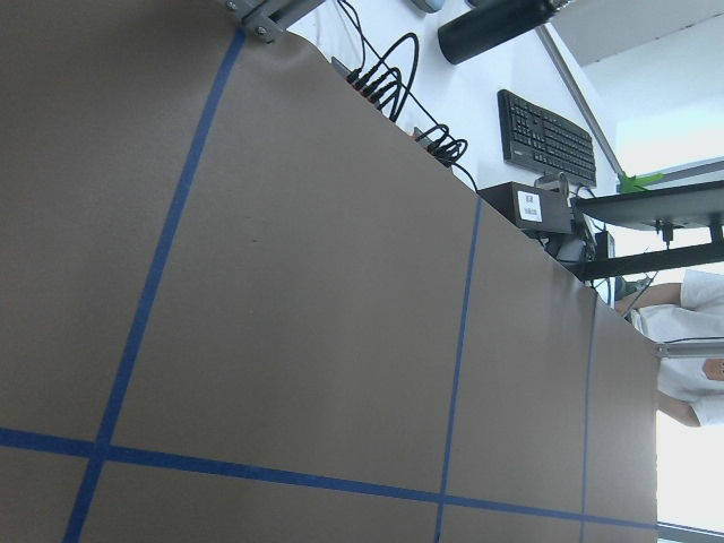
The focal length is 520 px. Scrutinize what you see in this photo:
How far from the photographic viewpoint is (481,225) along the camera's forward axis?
732 mm

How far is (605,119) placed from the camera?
1.480m

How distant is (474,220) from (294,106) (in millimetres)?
319

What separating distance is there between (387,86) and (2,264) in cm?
50.0

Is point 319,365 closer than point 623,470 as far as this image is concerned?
Yes

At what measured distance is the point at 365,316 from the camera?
54.7 centimetres

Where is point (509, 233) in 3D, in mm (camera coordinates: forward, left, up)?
(789, -221, 60)

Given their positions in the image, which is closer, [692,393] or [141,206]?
[141,206]

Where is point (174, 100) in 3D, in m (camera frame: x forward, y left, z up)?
(0.418, 0.149, 0.138)

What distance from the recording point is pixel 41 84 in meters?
0.349

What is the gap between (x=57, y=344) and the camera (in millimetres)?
339

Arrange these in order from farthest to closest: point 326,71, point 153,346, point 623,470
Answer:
point 623,470, point 326,71, point 153,346

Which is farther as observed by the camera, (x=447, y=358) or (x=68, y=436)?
(x=447, y=358)

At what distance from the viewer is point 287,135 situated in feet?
1.634

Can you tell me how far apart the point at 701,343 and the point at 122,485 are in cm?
122.8

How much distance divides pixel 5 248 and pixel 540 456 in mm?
728

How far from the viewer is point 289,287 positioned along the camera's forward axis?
1.573 feet

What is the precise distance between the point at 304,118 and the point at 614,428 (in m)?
0.857

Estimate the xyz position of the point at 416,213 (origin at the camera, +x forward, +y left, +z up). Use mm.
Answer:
(631, -66, 73)

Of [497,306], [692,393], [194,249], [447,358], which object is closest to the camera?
[194,249]

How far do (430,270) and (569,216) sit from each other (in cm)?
56.2

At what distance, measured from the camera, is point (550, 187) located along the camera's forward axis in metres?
1.092

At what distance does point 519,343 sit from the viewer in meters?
0.775
